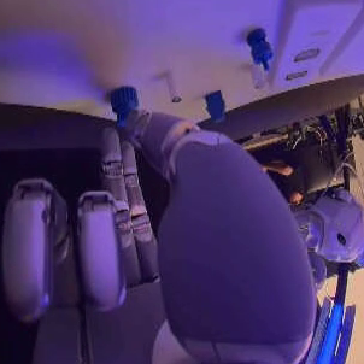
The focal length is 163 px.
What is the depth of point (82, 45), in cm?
6.4
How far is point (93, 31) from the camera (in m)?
0.059
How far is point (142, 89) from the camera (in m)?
0.125
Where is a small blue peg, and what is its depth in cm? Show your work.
Pixel: (124, 98)
Edge pixels: (112, 110), (138, 100)
Size in the image = √((138 - 112)² + (110 - 100)²) = 28 px
Real size ≈ 2.1 cm
Depth = focal length × real size / size in the image = 163 × 2.1 / 28 = 12.2 cm
